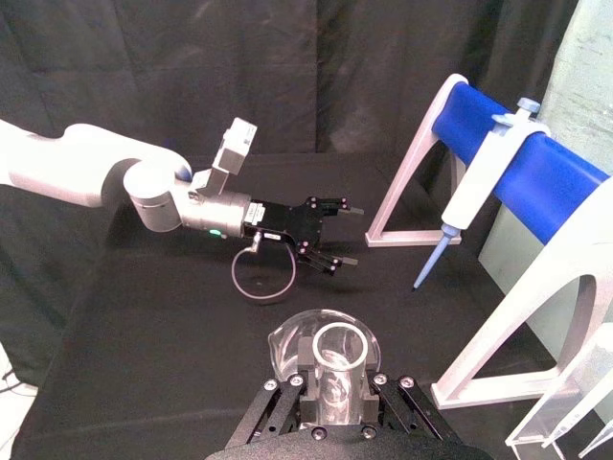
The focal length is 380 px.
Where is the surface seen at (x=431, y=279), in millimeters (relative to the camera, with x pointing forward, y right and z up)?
(576, 193, -74)

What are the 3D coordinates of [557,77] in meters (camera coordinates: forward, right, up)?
(0.771, 0.521, 0.317)

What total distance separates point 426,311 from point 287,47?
568 millimetres

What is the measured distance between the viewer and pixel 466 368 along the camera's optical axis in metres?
0.38

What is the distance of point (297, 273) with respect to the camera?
1.865ft

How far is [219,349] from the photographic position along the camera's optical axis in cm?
45.6

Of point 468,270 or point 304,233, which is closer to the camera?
point 304,233

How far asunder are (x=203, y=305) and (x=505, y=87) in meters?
0.77

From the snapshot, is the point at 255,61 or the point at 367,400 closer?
the point at 367,400

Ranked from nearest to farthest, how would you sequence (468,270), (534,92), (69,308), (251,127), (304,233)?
(251,127) < (304,233) < (468,270) < (534,92) < (69,308)

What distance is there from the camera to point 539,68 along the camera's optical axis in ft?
2.55

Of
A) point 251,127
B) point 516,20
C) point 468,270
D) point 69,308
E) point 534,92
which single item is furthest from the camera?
point 69,308

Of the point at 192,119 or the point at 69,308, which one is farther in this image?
the point at 69,308

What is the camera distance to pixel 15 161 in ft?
1.49

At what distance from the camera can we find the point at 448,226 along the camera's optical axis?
0.41 metres

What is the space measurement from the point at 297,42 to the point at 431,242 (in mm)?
469

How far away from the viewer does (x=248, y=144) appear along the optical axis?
362 mm

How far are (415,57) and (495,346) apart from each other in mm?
650

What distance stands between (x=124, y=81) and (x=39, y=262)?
53.2 cm

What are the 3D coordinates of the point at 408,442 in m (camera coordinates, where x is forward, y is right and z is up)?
(0.117, 0.032, -0.066)

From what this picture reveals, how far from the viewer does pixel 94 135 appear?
0.48m

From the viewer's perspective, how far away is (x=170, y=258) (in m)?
0.58

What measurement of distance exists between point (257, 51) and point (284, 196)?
29.7cm
